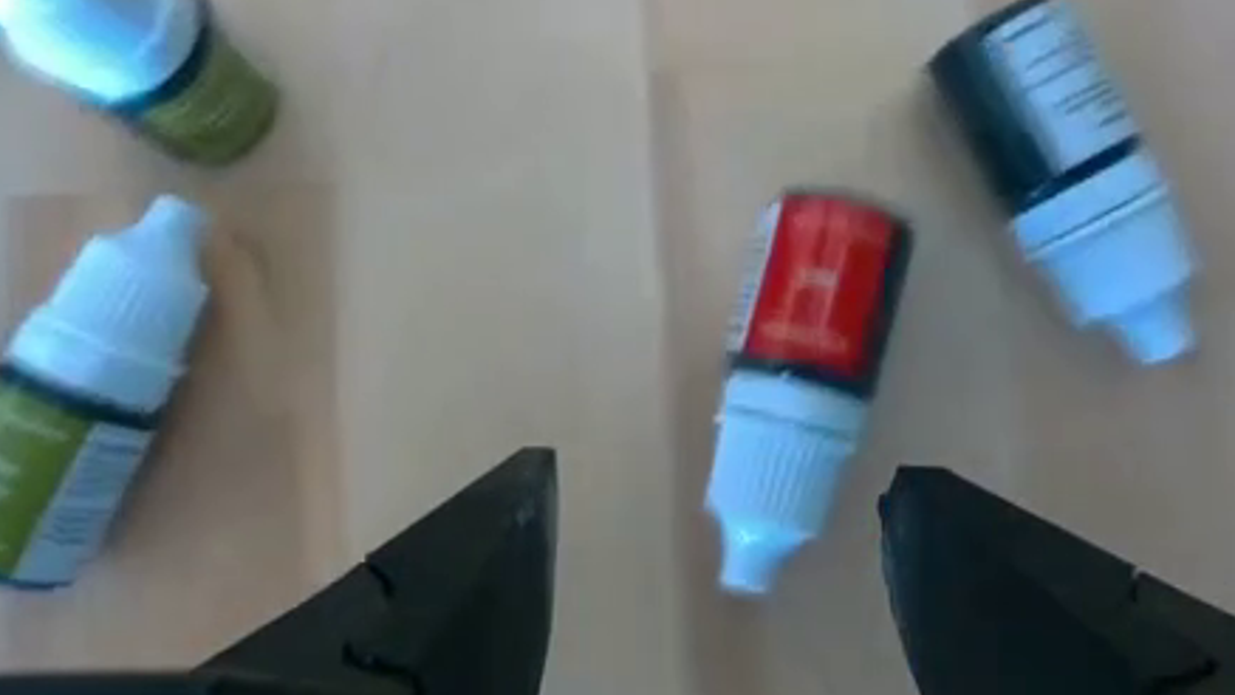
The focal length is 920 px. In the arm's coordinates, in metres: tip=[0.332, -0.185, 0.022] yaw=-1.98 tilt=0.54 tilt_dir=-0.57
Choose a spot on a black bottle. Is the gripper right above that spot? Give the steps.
Black bottle: pixel (1055, 128)
Where the gripper would land: (723, 493)
Error right in the image ~ 0.042 m
Error up in the image ~ 0.044 m
Image right, in the arm's axes = (cos(yaw), sin(yaw)) = (cos(-1.98), sin(-1.98)) = (-0.398, -0.917)
Image up, in the arm's axes = (-sin(yaw), cos(yaw)) = (0.917, -0.398)
Move = error right * image right + error up * image up = 0.042 * (-0.398, -0.917) + 0.044 * (0.917, -0.398) = (0.024, -0.056) m
Goal = tip + move = (0.332, -0.185) + (0.024, -0.056) = (0.356, -0.241) m
Distance to move = sqrt(0.024**2 + (-0.056)**2) = 0.061 m
Lined up (within 0.02 m)? 0.061 >= 0.02, so no
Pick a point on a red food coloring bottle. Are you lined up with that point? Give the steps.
Red food coloring bottle: pixel (801, 326)
Where the gripper would land: (723, 493)
Error right in the image ~ 0.010 m
Error up in the image ~ 0.020 m
Image right, in the arm's axes = (cos(yaw), sin(yaw)) = (cos(-1.98), sin(-1.98)) = (-0.398, -0.917)
Image up, in the arm's axes = (-sin(yaw), cos(yaw)) = (0.917, -0.398)
Move = error right * image right + error up * image up = 0.010 * (-0.398, -0.917) + 0.020 * (0.917, -0.398) = (0.014, -0.017) m
Goal = tip + move = (0.332, -0.185) + (0.014, -0.017) = (0.346, -0.202) m
Distance to move = sqrt(0.014**2 + (-0.017)**2) = 0.022 m
Lined up (within 0.02 m)? 0.022 >= 0.02, so no
